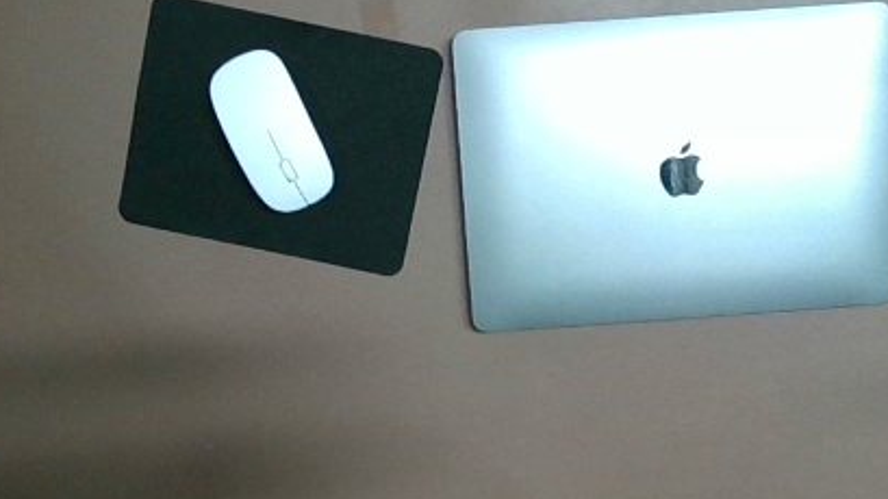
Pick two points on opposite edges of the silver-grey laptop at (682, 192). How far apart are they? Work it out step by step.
Physical size ≈ 20.6 cm
Edge pixels: (670, 18), (691, 314)
Apparent size = sqrt((691 - 670)^2 + (314 - 18)^2) = 297 px
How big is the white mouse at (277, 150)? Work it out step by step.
Physical size ≈ 11.1 cm
Edge pixels: (235, 57), (304, 207)
Apparent size = sqrt((304 - 235)^2 + (207 - 57)^2) = 165 px
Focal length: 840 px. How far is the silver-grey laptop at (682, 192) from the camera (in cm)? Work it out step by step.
Depth = focal length * physical size / apparent size = 840 * 20.6 / 297 = 58.3 cm
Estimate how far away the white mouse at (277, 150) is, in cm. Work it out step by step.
Depth = focal length * physical size / apparent size = 840 * 11.1 / 165 = 56.5 cm
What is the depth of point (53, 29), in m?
0.58
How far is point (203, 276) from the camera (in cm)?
60.2
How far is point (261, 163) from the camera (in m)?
0.57
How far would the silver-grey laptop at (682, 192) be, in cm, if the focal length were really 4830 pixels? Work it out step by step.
Depth = focal length * physical size / apparent size = 4830 * 20.6 / 297 = 335.0 cm
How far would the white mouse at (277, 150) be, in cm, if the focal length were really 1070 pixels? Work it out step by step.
Depth = focal length * physical size / apparent size = 1070 * 11.1 / 165 = 72.0 cm
